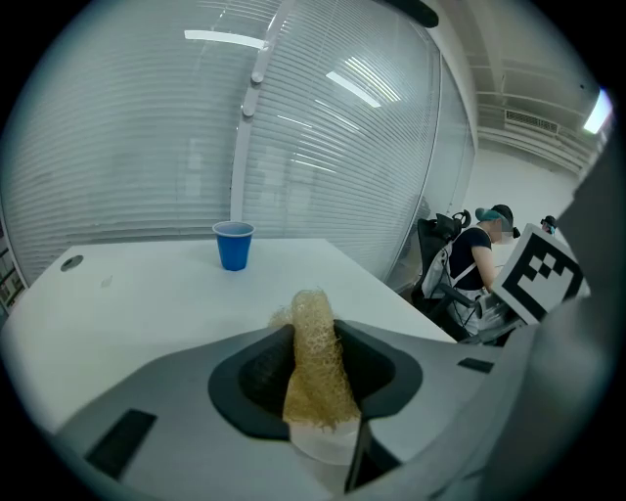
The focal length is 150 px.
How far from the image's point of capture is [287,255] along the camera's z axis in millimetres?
345

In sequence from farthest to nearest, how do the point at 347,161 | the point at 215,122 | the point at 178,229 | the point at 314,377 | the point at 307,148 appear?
the point at 347,161
the point at 307,148
the point at 178,229
the point at 215,122
the point at 314,377

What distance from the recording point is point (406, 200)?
0.82 metres

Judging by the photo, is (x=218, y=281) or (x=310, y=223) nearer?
(x=218, y=281)

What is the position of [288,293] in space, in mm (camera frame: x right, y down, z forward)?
(-39, 75, 234)

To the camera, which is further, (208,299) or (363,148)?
(363,148)

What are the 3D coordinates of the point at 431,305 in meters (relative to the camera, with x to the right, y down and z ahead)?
(0.831, 0.407, 0.819)

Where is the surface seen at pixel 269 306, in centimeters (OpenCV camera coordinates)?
(-6.1, 8.6, 20.0)

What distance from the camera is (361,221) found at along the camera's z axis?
0.69 m

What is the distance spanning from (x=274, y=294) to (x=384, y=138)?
736 millimetres

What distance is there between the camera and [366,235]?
75.6 cm

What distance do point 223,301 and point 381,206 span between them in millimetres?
784

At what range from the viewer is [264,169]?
382 mm

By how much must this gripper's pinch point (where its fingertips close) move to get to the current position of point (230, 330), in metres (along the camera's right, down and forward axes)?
(-0.107, 0.047, 0.041)

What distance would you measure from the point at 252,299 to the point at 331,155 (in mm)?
493

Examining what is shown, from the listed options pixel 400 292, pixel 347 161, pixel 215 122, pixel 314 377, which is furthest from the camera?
pixel 400 292

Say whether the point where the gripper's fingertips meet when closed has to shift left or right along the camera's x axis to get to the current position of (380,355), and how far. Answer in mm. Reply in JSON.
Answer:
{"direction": "right", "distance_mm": 26}

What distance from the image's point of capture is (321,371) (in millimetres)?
83

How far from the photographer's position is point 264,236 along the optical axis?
48.1 centimetres

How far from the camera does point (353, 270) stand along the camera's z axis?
346 mm

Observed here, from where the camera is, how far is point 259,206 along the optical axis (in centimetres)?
42.8

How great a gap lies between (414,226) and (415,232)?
9.4 cm

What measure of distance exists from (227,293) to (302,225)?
1.238ft

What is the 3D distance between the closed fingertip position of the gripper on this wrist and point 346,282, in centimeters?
19.8

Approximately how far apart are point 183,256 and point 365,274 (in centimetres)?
40.3

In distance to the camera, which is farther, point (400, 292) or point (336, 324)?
point (400, 292)

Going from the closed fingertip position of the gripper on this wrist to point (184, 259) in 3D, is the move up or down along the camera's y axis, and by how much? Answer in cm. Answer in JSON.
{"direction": "up", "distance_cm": 2.9}
